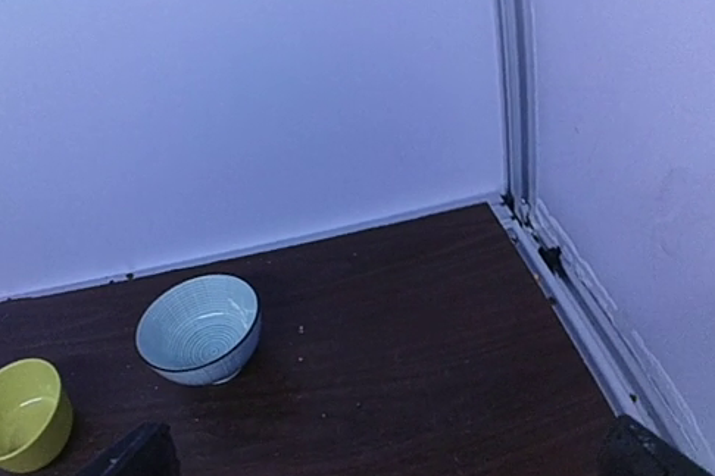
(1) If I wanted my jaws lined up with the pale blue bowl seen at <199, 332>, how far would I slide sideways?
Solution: My estimate is 16.3 cm to the left.
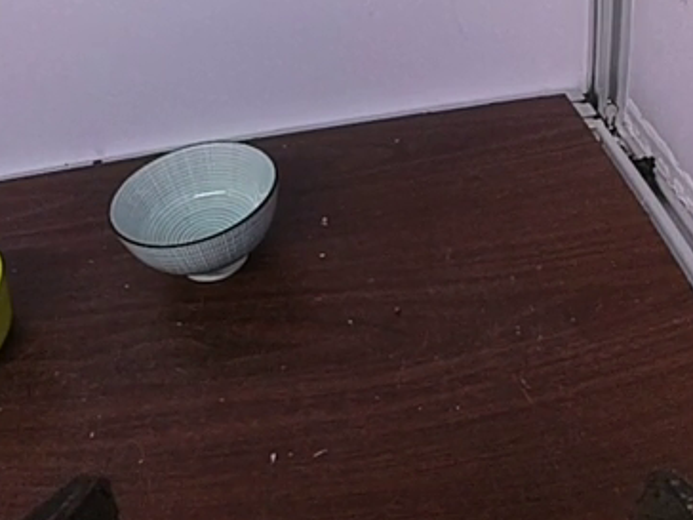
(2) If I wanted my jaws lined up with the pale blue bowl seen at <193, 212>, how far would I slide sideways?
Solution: My estimate is 12.0 cm to the left.
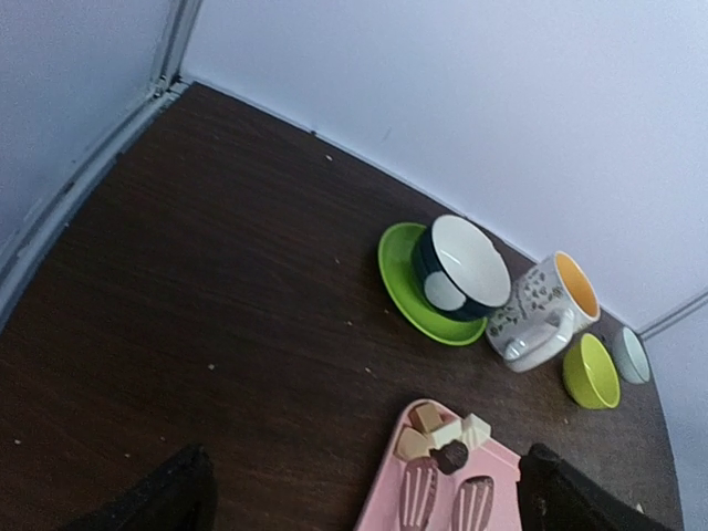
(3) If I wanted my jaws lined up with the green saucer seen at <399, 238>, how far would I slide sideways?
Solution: My estimate is 3.6 cm to the right.
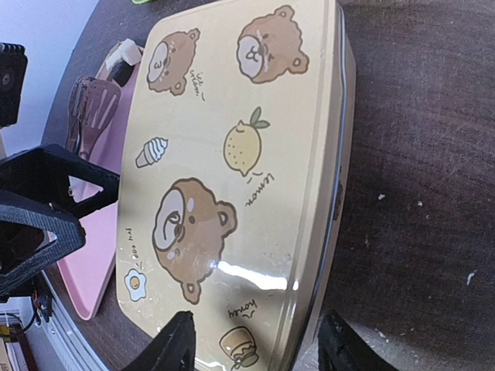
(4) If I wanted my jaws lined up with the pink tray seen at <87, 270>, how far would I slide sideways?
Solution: My estimate is 19.9 cm to the left.
